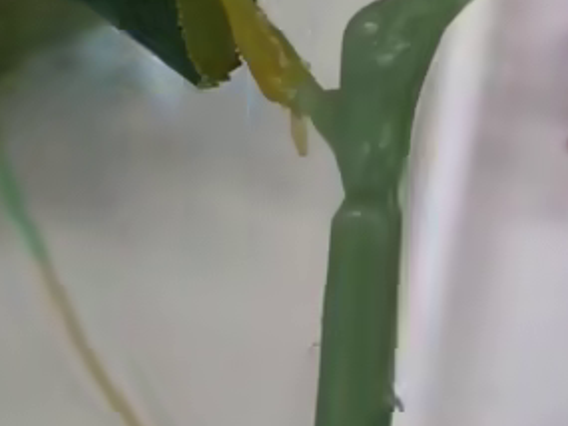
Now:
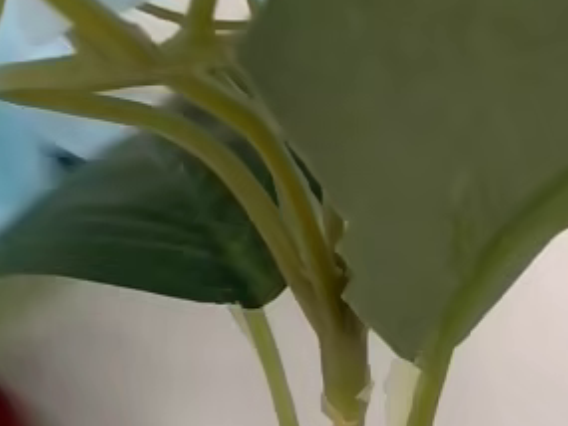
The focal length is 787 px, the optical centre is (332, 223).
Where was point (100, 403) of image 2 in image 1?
out of view
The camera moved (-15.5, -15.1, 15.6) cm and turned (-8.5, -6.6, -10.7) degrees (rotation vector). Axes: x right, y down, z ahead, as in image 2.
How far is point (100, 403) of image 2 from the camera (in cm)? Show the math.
Match in image 1: out of view, so can't triangulate
Depth by eye ≈ 21.1 cm
